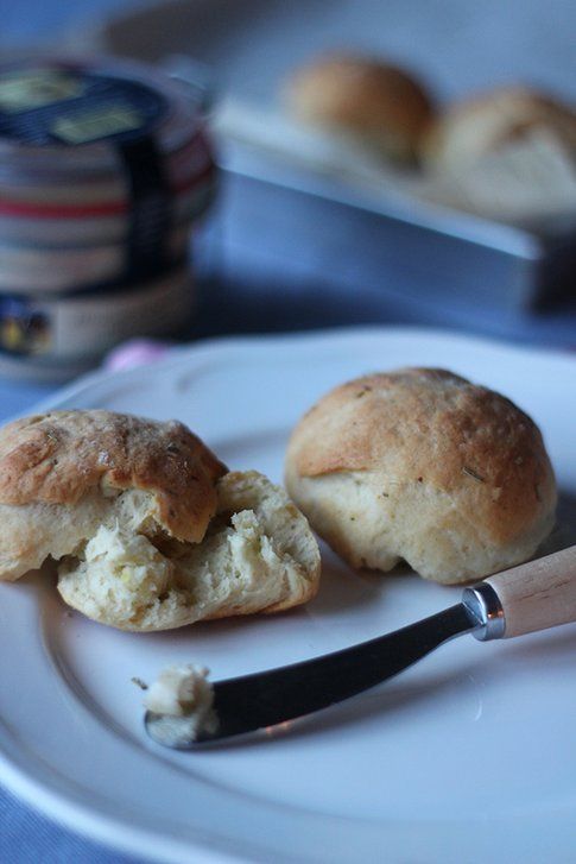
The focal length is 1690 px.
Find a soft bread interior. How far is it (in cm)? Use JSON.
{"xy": [196, 572], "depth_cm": 39.8}
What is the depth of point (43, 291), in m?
0.533
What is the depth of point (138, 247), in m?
0.544
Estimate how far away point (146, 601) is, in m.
0.387
